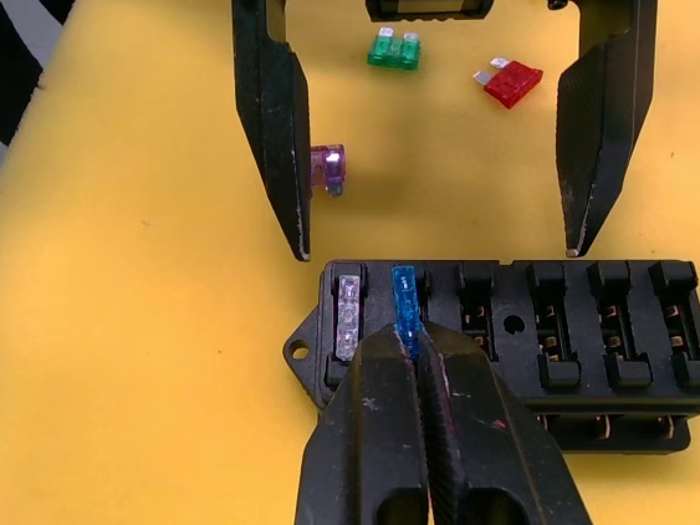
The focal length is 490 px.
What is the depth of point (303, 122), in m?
0.12
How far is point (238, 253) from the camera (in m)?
0.15
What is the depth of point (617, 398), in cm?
10.3
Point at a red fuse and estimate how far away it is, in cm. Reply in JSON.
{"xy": [512, 83], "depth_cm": 16.8}
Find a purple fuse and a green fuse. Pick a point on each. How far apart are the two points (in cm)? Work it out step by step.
Purple fuse: pixel (327, 166), depth ≈ 15.2 cm
Green fuse: pixel (396, 51), depth ≈ 17.4 cm
Gap across the image ≈ 5.3 cm
Depth gap = 17.4 − 15.2 = 2.2 cm
Total distance = √(gap across the image² + depth gap²) = √(5.3² + 2.2²) = 5.7 cm
